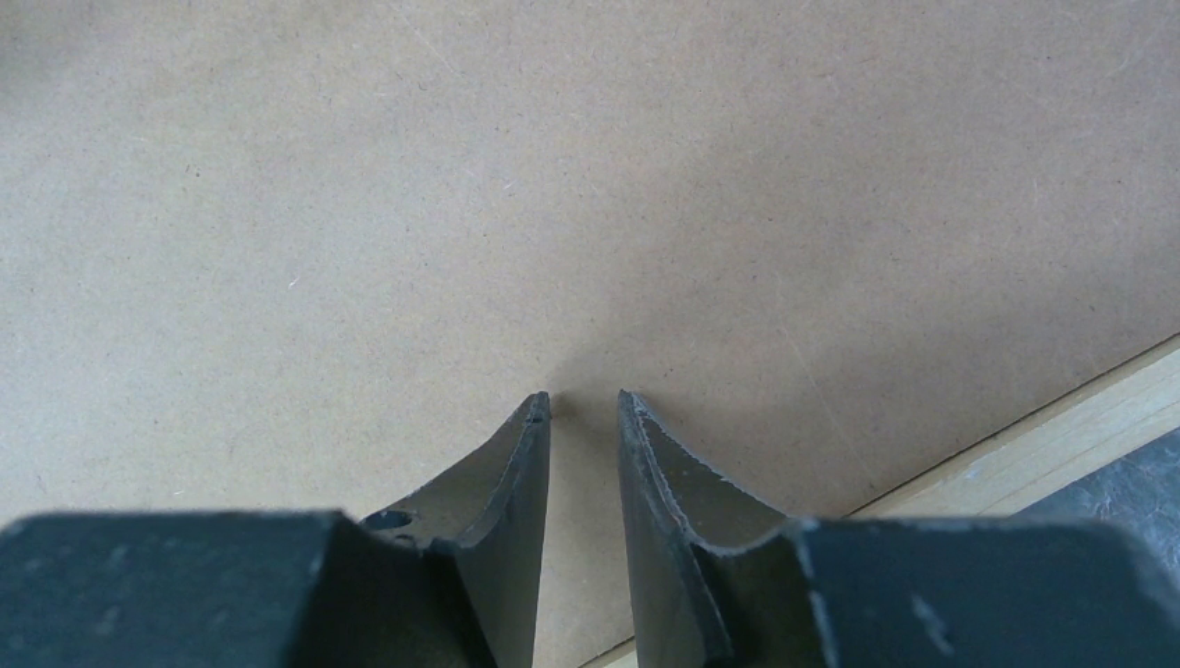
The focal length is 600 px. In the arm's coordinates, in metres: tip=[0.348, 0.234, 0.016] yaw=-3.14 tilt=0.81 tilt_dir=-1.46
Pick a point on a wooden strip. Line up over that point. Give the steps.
Wooden strip: pixel (1116, 414)
Going straight down, the gripper lands at: (585, 400)
Gap right in the picture ≈ 0.123 m
Gap up in the picture ≈ 0.001 m
Picture right, in the arm's axes = (cos(yaw), sin(yaw)) = (cos(-3.14), sin(-3.14)) = (-1.000, -0.002)
Picture up, in the arm's axes = (-sin(yaw), cos(yaw)) = (0.002, -1.000)
Move = gap right × picture right + gap up × picture up = 0.123 × (-1.000, -0.002) + 0.001 × (0.002, -1.000) = (-0.123, -0.001) m
Target = tip + move = (0.348, 0.234) + (-0.123, -0.001) = (0.225, 0.233) m
Distance to move = √((-0.123)² + (-0.001)²) = 0.123 m
Lined up to begin with (within 0.02 m)? 0.123 ≥ 0.02, so no
